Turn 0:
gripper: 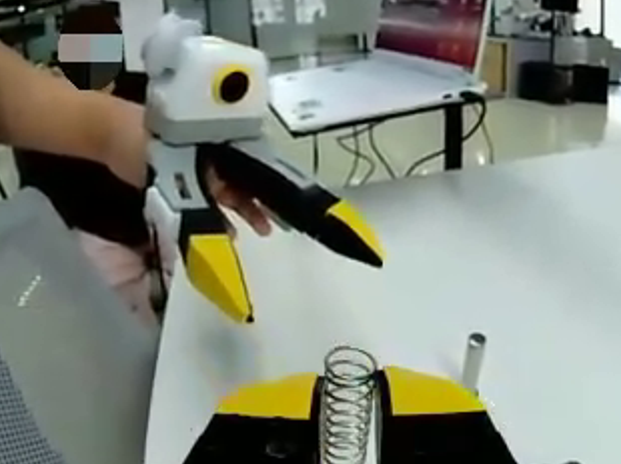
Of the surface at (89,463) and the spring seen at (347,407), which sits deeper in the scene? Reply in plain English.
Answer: The farther one is the surface at (89,463).
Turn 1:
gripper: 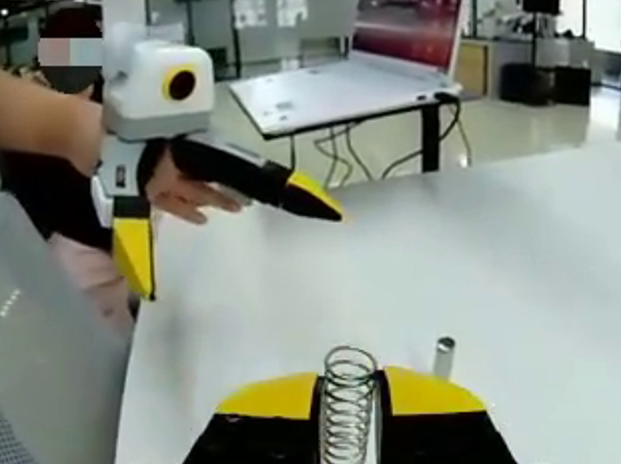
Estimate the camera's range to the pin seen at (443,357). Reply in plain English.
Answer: Around 241 millimeters.
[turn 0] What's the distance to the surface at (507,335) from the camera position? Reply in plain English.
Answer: About 318 millimeters from the camera.
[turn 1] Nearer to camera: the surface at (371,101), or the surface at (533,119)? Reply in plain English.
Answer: That would be the surface at (371,101).
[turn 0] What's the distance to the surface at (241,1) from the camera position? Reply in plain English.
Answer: Around 5185 millimeters.
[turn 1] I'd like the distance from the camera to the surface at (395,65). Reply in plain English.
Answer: That's 601 millimeters.
